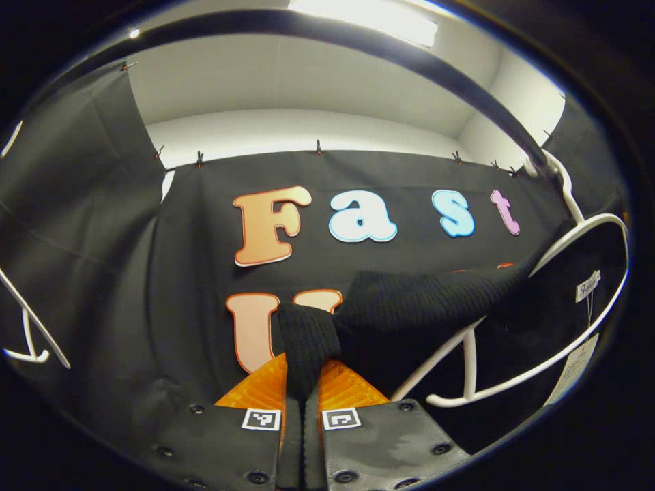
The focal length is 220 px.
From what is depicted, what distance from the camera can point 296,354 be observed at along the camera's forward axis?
0.109 meters

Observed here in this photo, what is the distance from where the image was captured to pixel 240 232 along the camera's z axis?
68.5 cm

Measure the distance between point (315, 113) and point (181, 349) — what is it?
2027 millimetres

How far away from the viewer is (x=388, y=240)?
2.235 feet

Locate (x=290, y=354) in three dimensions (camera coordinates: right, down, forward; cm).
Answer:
(-2.0, 7.1, 10.9)

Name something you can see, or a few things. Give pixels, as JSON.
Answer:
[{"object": "white hanger", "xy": [537, 369]}, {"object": "black rail", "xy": [383, 47]}, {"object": "black knit garment", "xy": [424, 300]}]

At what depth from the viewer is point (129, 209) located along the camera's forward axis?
515 millimetres

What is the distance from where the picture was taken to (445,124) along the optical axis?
174.7 centimetres

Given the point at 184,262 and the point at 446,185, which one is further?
the point at 446,185

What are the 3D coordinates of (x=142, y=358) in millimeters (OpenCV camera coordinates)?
(-520, 375, 370)

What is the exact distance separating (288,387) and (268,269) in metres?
0.557

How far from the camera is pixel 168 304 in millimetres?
526

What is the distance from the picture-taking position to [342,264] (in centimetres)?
63.5

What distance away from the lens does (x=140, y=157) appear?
54.6cm

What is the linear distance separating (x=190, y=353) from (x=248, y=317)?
0.243 m

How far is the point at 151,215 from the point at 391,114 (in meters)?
2.171

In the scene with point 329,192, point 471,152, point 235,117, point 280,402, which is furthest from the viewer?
point 471,152

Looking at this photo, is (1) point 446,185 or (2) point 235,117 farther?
(2) point 235,117
